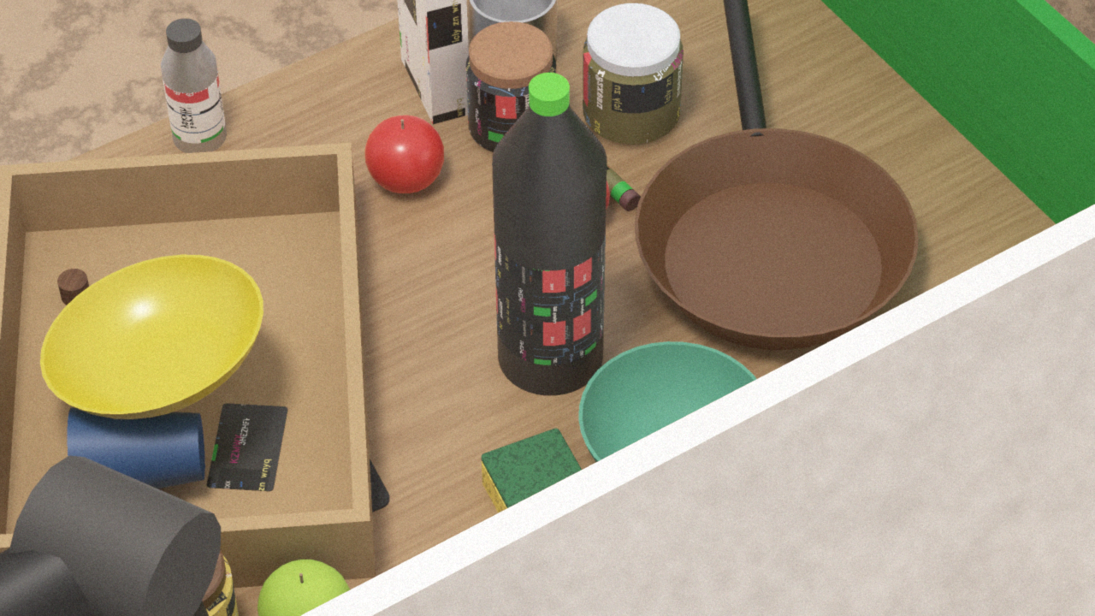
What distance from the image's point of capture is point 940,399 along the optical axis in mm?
1524

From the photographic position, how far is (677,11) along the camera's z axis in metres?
2.371

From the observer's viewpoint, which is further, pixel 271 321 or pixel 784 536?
pixel 271 321

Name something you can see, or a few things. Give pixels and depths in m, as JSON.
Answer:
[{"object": "bottle", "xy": [549, 244], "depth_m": 1.929}, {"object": "cylinder", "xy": [72, 284], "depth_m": 2.120}]

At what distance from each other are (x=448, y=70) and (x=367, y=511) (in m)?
0.493

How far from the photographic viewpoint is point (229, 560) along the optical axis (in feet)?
6.296

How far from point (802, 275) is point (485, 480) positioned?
0.349 meters

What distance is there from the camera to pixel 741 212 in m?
2.197

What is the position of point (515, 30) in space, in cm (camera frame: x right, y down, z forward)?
(-2.8, -24.4, 221.2)

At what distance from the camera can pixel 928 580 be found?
1689 millimetres

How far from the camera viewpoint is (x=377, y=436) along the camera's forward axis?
6.702 feet

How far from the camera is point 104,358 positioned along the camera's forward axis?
6.649 ft

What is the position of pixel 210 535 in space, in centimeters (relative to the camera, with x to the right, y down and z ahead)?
(-20.7, 13.9, 154.4)

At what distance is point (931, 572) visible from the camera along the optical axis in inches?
66.25

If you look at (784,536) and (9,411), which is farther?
(9,411)

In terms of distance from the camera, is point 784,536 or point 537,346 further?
point 537,346

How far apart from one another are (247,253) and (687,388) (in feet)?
1.335

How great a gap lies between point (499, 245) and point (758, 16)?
0.516 m
